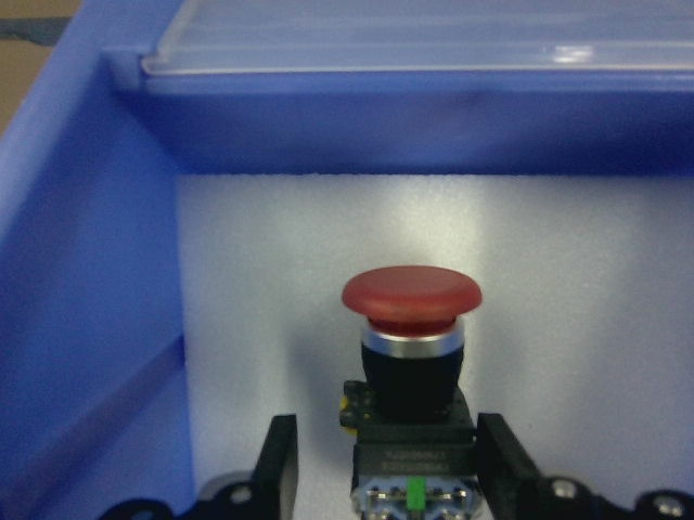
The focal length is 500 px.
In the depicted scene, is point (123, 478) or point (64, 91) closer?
point (64, 91)

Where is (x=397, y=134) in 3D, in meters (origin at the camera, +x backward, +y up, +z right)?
(-0.142, 0.035, 0.014)

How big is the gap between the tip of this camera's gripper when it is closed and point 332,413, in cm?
2.7

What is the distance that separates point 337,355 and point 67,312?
89 mm

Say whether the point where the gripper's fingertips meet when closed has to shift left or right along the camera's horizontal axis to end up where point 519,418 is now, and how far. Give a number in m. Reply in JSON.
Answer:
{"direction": "right", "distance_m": 0.048}

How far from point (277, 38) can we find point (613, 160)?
106mm

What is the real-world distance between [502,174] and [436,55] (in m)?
0.06

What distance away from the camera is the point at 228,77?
120mm

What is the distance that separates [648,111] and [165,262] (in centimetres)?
14.5

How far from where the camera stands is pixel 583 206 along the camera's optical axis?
0.536ft

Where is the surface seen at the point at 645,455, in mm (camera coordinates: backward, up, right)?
(-175, -68, 104)

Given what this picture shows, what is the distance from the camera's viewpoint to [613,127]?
5.41 inches

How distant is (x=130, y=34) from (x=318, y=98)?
48 mm

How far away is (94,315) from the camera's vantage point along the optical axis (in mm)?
126

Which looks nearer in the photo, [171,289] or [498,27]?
[498,27]

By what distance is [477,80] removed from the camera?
0.395 feet

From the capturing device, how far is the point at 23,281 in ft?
0.33

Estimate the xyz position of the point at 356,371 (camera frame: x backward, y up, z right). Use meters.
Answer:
(-0.178, -0.039, 0.002)

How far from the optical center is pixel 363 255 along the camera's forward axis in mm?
170

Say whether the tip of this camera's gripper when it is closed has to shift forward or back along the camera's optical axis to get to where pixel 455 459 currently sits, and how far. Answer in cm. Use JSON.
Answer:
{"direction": "back", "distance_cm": 2.1}

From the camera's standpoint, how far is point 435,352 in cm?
13.5

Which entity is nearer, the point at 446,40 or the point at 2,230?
the point at 2,230

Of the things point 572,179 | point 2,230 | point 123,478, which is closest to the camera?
point 2,230

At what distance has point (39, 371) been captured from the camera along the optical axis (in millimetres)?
108

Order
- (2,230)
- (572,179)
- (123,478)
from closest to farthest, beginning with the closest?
(2,230) → (123,478) → (572,179)

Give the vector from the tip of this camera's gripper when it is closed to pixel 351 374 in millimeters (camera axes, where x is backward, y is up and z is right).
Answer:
(-18, 17, -11)

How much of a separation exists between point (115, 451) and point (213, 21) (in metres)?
0.12
